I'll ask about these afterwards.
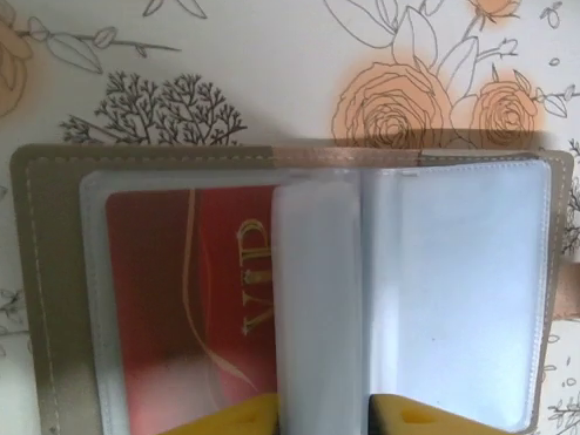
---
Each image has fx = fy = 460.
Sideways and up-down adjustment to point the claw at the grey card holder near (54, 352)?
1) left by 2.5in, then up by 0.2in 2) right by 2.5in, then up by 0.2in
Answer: 1)
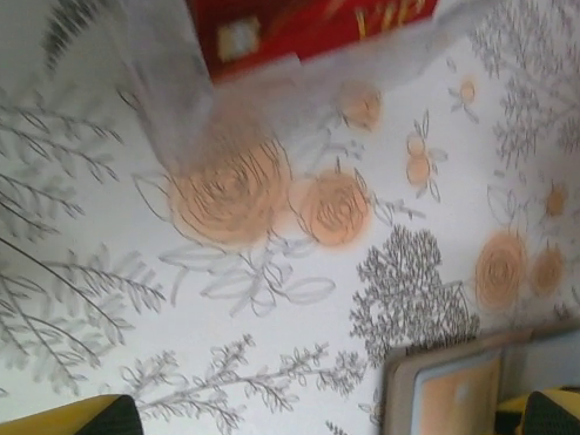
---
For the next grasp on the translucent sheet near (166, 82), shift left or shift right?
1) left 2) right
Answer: 1)
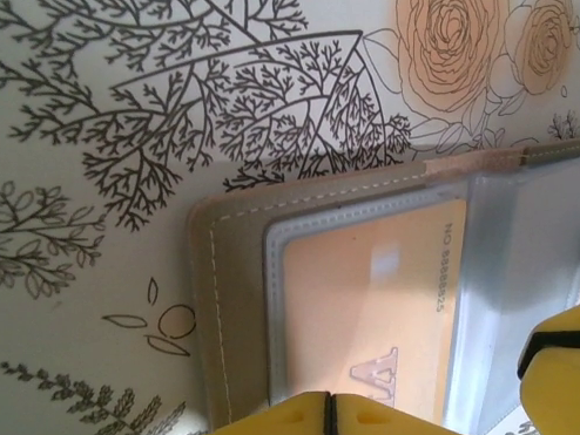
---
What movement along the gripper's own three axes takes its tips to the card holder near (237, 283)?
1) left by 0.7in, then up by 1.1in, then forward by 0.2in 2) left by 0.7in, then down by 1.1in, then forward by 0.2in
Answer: 1)
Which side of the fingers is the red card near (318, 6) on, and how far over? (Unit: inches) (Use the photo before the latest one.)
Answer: left by 0.1in
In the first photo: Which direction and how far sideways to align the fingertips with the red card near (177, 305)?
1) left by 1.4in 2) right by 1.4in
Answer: 1)
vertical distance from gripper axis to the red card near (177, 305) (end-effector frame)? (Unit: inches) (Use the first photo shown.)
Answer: up by 0.5in
